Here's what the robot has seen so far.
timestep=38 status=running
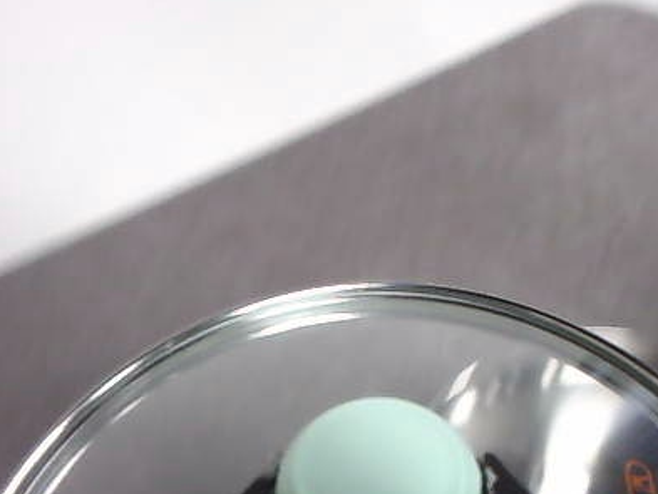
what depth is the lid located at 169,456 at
0.167 metres

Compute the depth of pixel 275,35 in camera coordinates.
0.651 metres

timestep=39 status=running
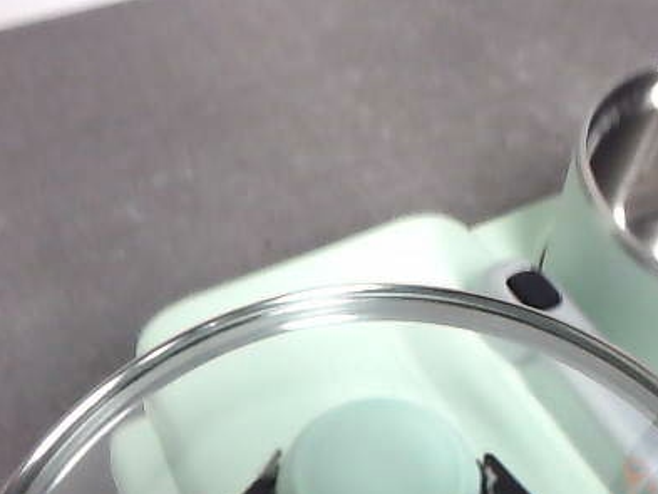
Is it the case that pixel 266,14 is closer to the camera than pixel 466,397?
Nope

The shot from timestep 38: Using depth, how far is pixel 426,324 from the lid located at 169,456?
0.067 metres

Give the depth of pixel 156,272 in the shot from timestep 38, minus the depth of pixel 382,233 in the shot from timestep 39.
0.223 metres

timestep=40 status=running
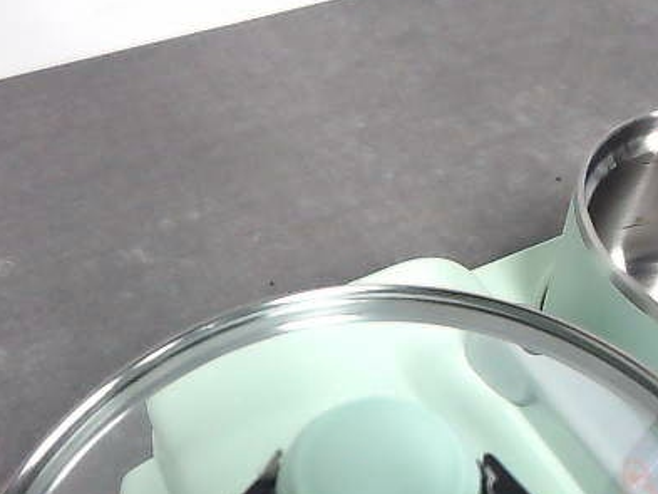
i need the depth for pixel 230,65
0.635 metres

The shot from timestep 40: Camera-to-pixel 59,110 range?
0.593 metres

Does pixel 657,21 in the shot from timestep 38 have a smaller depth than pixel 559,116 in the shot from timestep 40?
Nope

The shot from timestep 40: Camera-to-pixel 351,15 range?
0.692 metres

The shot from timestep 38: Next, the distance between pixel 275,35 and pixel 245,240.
0.177 metres

